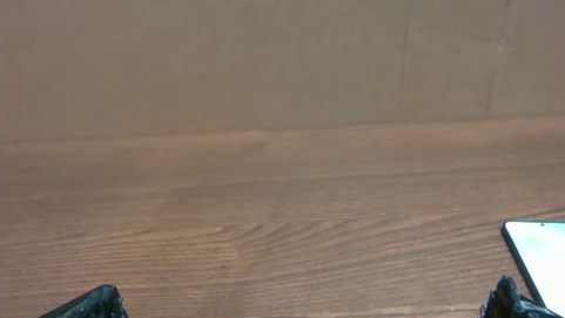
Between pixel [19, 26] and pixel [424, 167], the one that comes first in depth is pixel [424, 167].
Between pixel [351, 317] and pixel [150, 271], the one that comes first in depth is pixel [351, 317].
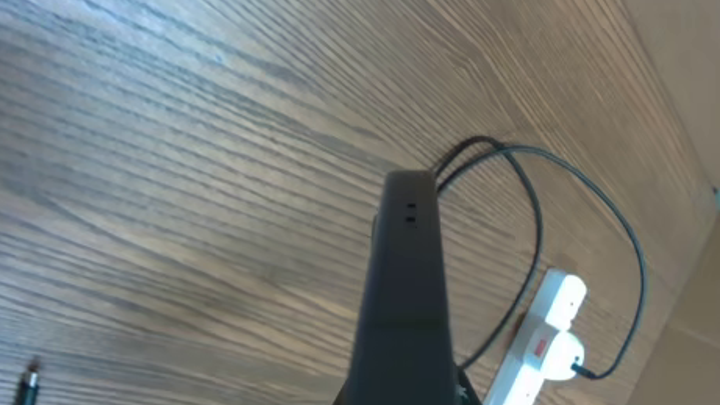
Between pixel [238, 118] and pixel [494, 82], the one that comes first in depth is pixel [238, 118].
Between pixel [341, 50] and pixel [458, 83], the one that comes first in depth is pixel [341, 50].
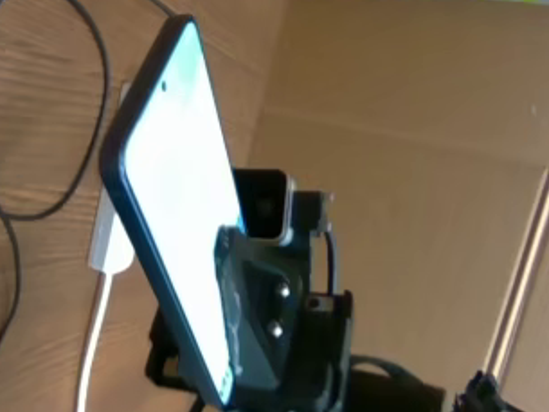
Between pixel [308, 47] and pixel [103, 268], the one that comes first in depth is pixel [103, 268].
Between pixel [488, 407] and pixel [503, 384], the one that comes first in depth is pixel [488, 407].
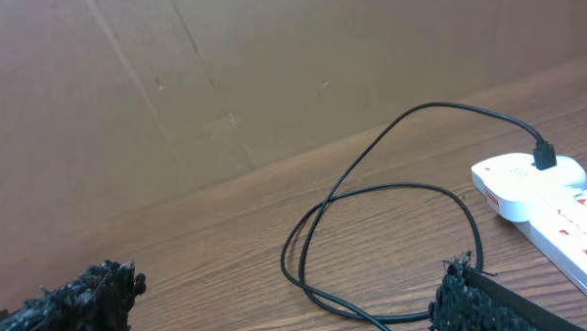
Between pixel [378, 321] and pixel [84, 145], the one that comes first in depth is pixel [378, 321].
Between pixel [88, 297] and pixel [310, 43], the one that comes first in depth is pixel [88, 297].
